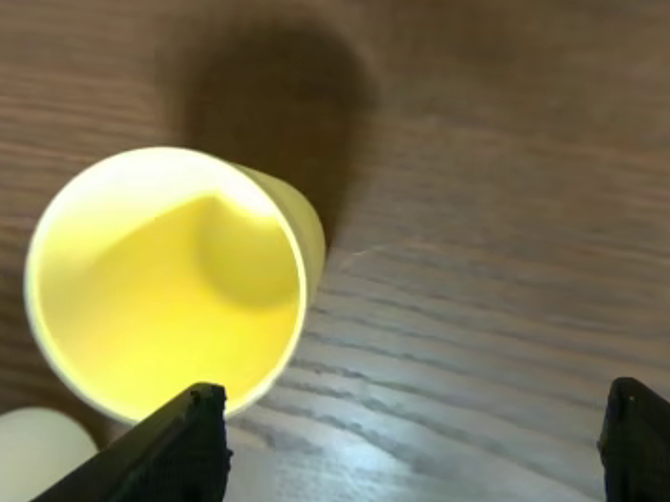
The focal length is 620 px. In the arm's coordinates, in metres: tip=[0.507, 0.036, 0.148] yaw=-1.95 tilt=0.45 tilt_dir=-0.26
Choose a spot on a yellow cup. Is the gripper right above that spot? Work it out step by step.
Yellow cup: pixel (176, 257)
Going straight down, the gripper lands at: (418, 274)
Error right in the image: about -0.093 m
Error up in the image: about 0.007 m
Image right, in the arm's axes = (cos(yaw), sin(yaw)) = (cos(-1.95), sin(-1.95)) = (-0.370, -0.929)
Image up, in the arm's axes = (-sin(yaw), cos(yaw)) = (0.929, -0.370)
Move = error right * image right + error up * image up = -0.093 * (-0.370, -0.929) + 0.007 * (0.929, -0.370) = (0.041, 0.084) m
New position = tip + move = (0.507, 0.036) + (0.041, 0.084) = (0.548, 0.120) m
Length of the move = sqrt(0.041^2 + 0.084^2) = 0.093 m
Lined up (within 0.02 m)? 0.093 >= 0.02, so no
